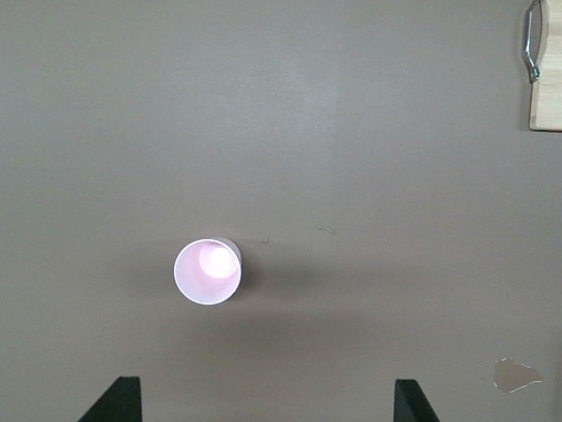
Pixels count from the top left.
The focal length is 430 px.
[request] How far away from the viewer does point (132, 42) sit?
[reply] 0.55 meters from the camera.
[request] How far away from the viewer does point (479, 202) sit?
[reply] 0.56 meters from the camera.
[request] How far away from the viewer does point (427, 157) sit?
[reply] 0.56 meters from the camera.
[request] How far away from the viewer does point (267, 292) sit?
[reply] 0.58 meters from the camera.
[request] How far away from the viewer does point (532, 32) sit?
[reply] 0.54 meters from the camera.
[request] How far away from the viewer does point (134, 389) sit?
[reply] 0.15 meters from the camera.
